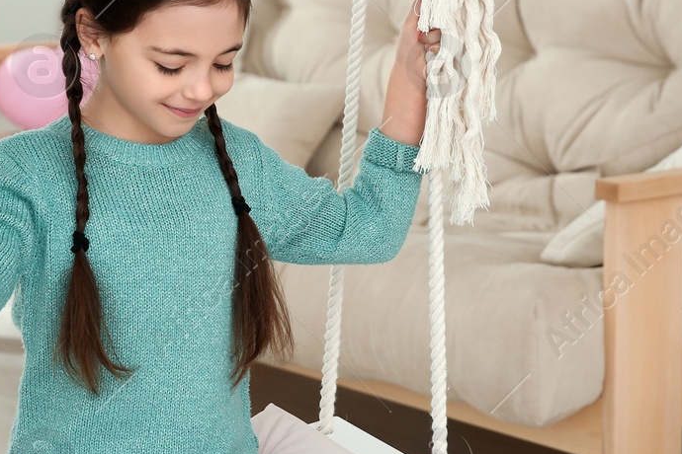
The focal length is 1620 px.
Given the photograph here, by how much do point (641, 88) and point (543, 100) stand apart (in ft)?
0.65

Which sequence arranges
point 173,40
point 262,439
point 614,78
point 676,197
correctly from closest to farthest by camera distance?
point 173,40
point 262,439
point 676,197
point 614,78

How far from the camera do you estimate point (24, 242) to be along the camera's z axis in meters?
1.38

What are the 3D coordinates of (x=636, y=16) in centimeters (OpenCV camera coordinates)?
(52, -37, 289)

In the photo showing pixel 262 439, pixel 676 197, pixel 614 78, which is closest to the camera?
pixel 262 439

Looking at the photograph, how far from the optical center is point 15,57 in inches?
132

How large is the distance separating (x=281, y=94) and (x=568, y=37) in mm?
576

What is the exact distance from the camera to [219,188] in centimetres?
145

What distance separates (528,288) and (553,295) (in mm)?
40

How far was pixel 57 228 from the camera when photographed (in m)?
1.38

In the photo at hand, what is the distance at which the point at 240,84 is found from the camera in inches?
132

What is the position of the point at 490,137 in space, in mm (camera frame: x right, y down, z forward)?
(276, -165, 3029)

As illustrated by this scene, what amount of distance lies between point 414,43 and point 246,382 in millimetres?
350

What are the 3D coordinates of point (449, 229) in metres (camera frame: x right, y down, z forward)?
(0.19, 0.00, 2.84)

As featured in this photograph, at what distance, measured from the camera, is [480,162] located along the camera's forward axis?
1.51 m

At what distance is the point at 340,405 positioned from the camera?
3.04m

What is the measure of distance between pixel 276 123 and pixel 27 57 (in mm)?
592

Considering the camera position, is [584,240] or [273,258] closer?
[273,258]

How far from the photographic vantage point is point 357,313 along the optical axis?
2.53 metres

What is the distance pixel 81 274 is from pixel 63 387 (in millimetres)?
104

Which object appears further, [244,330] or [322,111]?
[322,111]

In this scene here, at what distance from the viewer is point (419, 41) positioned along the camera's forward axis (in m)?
1.49

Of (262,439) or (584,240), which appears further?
(584,240)
